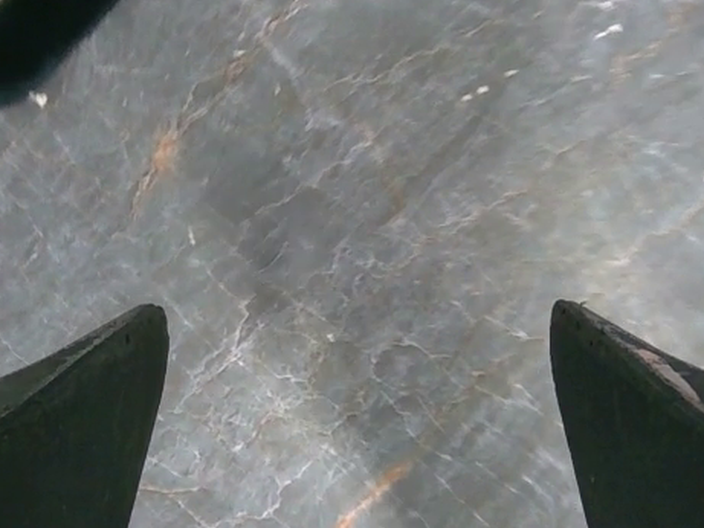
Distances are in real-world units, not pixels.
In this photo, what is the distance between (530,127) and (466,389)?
0.375ft

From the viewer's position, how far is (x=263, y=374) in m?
0.28

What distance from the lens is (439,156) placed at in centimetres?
27.4

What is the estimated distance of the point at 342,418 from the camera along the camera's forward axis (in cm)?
28.5

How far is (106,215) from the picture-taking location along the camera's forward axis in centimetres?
27.8

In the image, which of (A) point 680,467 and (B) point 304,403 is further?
(B) point 304,403

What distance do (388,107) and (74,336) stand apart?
0.540 feet

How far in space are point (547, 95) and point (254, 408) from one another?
18.1 cm

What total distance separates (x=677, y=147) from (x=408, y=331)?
138mm

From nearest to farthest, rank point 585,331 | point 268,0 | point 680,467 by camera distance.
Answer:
1. point 680,467
2. point 585,331
3. point 268,0

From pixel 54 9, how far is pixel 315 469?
0.710 ft

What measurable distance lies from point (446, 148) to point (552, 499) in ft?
0.52

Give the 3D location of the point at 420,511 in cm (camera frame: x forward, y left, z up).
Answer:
(28.9, -3.0, -10.7)

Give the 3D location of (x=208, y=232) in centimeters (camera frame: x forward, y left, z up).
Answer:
(27.8, 6.0, 1.3)

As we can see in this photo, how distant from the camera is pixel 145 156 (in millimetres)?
276

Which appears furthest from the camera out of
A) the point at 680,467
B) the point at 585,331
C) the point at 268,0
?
the point at 268,0

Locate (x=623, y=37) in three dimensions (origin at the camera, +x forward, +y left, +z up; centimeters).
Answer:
(26.9, -11.4, 9.5)

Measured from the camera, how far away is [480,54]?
27.0cm

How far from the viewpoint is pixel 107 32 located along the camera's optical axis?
0.889 feet

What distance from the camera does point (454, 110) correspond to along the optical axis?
0.894 ft

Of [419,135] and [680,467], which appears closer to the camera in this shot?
[680,467]

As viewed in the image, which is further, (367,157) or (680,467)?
(367,157)

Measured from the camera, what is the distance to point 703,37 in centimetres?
26.9
